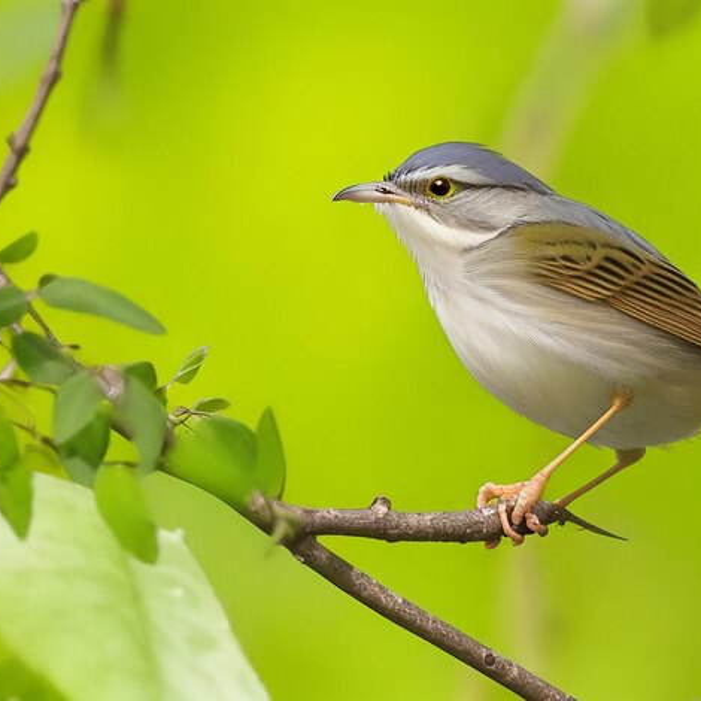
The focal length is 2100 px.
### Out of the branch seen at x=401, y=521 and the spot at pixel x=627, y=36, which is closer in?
The branch seen at x=401, y=521

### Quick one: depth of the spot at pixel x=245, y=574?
0.594 m

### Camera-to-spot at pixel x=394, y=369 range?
0.615 m

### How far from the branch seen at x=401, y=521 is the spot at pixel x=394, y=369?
0.201 m

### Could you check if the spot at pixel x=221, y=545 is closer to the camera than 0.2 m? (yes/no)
No

